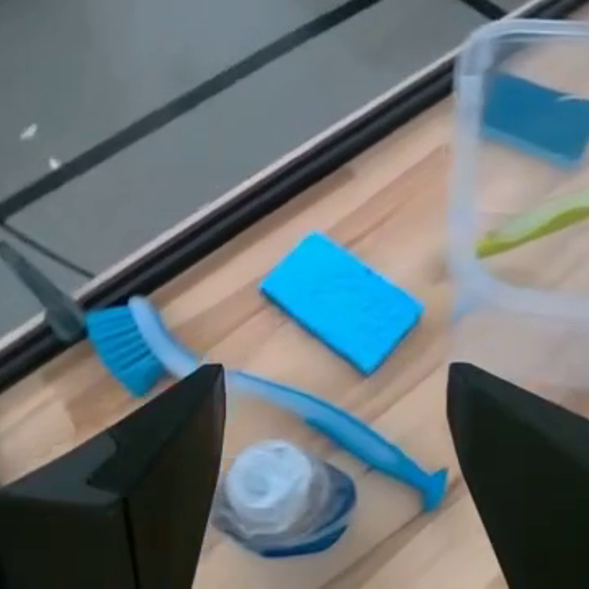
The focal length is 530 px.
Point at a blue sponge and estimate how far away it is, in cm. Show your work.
Position in the image: (350, 308)
Endpoints: (287, 257), (399, 343)
Size in pixels = sqrt((399 - 287)**2 + (343 - 257)**2) = 141 px
Physical size ~ 10.3 cm
Distance = focal length * physical size / size in pixels = 530 * 10.3 / 141 = 38.7 cm
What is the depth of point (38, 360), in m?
0.383
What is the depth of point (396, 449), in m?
0.328
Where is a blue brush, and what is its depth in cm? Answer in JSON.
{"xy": [133, 324], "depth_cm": 36.3}
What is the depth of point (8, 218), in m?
1.499
